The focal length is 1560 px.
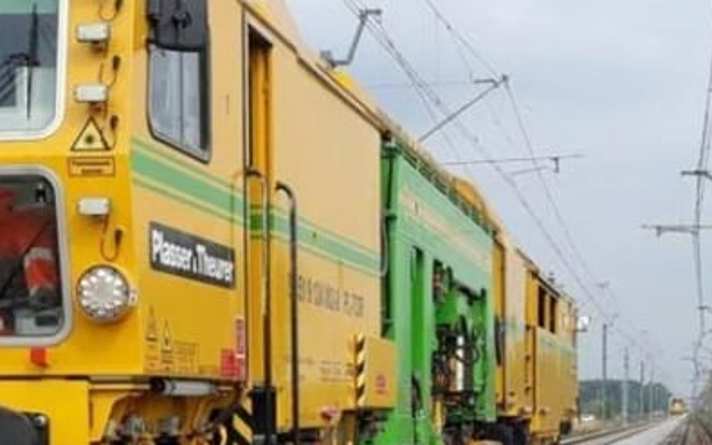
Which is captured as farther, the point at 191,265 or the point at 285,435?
the point at 285,435

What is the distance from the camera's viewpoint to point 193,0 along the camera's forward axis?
7593 mm

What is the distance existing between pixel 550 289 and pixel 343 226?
2136 cm

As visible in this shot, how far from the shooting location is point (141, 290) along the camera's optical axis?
24.0 ft

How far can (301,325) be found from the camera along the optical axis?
10416 mm

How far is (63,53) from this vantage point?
7432 millimetres

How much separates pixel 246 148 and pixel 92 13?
209 cm

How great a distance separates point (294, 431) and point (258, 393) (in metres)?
0.73

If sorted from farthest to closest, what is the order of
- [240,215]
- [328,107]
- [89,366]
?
1. [328,107]
2. [240,215]
3. [89,366]

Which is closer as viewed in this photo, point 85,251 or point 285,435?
point 85,251

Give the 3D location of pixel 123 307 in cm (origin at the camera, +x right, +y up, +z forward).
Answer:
(-108, -39, 717)

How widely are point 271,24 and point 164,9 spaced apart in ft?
8.02

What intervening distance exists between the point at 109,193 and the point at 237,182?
198cm

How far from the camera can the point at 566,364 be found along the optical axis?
35765 mm

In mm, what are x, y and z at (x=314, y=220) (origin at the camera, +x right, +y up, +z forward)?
(-290, 11, 10877)

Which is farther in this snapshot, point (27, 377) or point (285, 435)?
point (285, 435)

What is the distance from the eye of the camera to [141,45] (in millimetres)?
7564

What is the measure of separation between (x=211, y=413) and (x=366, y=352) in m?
3.62

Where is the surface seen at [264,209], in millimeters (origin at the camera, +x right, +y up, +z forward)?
(-573, 77, 9705)

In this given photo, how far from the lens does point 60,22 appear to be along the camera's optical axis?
24.6 feet

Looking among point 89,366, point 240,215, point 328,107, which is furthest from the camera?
point 328,107

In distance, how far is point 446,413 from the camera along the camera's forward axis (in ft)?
59.3

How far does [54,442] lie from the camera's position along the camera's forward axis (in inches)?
282
